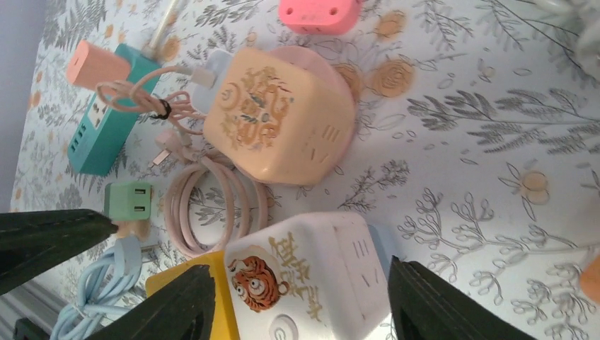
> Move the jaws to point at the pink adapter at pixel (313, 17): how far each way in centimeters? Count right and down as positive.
(0.2, -7.9)
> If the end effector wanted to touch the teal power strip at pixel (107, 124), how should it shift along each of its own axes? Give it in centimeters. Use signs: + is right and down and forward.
(-22.7, 2.5, 25.2)
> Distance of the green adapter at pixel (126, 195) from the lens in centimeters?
30.6
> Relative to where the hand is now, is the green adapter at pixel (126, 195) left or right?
left
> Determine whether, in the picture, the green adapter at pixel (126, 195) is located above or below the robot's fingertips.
above
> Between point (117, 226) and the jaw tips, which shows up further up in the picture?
point (117, 226)
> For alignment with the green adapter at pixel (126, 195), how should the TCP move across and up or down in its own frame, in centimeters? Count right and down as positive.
(-18.5, 8.0)
